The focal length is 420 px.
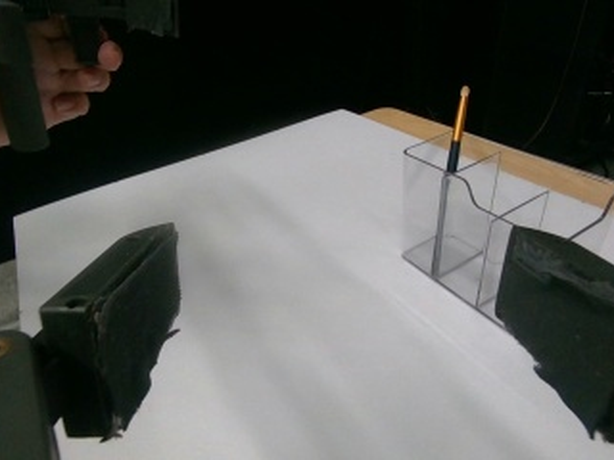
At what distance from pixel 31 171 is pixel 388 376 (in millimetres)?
1308

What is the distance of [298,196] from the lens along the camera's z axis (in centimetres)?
47.7

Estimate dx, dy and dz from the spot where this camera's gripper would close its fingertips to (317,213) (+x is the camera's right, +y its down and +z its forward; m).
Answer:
(0.005, -0.024, 0.331)

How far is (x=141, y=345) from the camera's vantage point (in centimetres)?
7.9

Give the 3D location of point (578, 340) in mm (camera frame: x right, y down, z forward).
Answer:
(44, 18, 68)

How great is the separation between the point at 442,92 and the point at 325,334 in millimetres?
1475

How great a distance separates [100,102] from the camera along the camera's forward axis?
117.7 cm

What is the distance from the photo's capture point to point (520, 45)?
130.2cm

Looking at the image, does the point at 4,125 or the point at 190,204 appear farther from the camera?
the point at 190,204

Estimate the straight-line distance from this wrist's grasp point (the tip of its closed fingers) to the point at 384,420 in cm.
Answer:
18.0

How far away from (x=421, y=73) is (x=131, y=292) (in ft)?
5.28

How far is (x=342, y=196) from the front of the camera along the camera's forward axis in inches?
18.41

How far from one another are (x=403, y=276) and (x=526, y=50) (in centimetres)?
127.3

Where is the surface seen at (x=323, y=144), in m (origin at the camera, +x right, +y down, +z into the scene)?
(0.023, -0.120, 0.589)

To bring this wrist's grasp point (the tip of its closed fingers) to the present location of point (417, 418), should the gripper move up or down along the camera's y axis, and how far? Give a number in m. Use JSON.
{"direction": "down", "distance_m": 0.106}

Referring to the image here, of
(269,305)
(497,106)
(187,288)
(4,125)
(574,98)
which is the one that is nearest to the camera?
(4,125)

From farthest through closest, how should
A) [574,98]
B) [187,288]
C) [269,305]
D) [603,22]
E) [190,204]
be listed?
[574,98] > [603,22] > [190,204] > [187,288] > [269,305]

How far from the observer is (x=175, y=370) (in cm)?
29.5

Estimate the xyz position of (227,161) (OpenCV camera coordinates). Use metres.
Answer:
(-0.110, -0.094, 0.574)

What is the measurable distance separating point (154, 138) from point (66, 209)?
2.749ft

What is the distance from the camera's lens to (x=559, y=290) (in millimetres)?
71

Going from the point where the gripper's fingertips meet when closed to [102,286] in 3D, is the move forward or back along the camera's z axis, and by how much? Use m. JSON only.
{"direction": "back", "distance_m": 0.044}

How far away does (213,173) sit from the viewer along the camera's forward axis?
21.60 inches

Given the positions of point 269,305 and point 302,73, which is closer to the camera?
point 269,305

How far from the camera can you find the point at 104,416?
2.68 inches

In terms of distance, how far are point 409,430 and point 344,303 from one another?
0.11 m

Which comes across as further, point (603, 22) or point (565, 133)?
point (565, 133)
